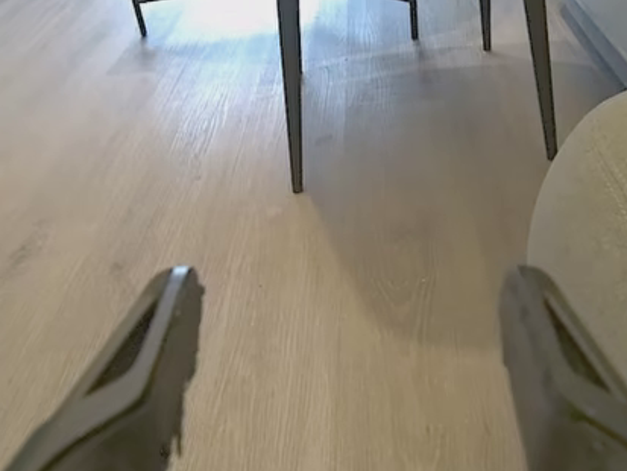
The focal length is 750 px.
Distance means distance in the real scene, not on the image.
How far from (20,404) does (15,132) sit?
31.78 inches

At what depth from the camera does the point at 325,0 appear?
1897 millimetres

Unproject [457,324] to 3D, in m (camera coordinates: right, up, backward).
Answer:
(0.161, -0.098, -0.846)

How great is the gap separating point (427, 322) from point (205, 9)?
1.433 m

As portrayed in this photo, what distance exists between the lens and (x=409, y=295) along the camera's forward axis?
2.954 feet

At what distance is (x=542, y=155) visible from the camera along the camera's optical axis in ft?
3.668

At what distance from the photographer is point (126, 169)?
1.305 metres

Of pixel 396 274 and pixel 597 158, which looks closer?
pixel 597 158

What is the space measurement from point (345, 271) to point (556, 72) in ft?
2.186

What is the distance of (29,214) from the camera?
4.008 feet

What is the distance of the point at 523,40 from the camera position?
1490mm

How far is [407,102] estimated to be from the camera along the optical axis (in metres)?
1.341

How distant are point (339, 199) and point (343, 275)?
0.183 metres

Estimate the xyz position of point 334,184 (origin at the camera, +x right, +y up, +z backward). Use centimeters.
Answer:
(3.3, 7.8, -114.3)

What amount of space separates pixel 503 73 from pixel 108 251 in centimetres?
77.9

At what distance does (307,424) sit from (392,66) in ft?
2.974

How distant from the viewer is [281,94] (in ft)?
4.792

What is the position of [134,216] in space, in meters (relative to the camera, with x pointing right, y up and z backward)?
(-0.273, 0.030, -1.166)

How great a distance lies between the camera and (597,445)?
0.254ft
